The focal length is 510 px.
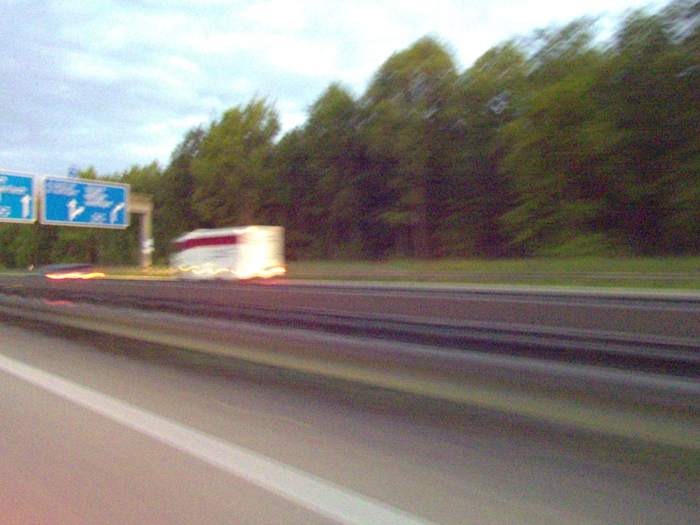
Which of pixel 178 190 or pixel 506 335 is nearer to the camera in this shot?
pixel 506 335

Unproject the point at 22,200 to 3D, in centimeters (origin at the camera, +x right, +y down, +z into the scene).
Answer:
(-2974, -543, 4620)

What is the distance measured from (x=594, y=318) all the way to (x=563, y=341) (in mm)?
1649

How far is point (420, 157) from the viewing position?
46.6 meters

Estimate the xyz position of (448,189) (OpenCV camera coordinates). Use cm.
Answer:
(1042, -761, 5446)

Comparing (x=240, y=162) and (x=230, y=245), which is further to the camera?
(x=240, y=162)

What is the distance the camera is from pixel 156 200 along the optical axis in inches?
3001

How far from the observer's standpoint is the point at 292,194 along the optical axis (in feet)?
221

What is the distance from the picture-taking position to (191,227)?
68.4 m

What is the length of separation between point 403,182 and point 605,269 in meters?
22.9

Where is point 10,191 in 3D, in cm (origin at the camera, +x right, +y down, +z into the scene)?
(-3034, -619, 4550)

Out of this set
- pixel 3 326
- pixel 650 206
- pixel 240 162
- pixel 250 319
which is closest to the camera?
pixel 250 319

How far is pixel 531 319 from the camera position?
3517 millimetres

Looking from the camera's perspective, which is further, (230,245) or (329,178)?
(329,178)

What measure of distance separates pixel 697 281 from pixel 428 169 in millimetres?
28338

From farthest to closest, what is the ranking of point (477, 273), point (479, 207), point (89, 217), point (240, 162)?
point (240, 162) → point (479, 207) → point (89, 217) → point (477, 273)

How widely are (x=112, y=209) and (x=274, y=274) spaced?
2582 centimetres

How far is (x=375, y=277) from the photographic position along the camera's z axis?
125 ft

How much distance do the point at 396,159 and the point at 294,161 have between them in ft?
69.6

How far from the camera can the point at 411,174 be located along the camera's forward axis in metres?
46.8

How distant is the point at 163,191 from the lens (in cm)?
7848

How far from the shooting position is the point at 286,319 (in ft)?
25.5

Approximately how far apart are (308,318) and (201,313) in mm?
2977
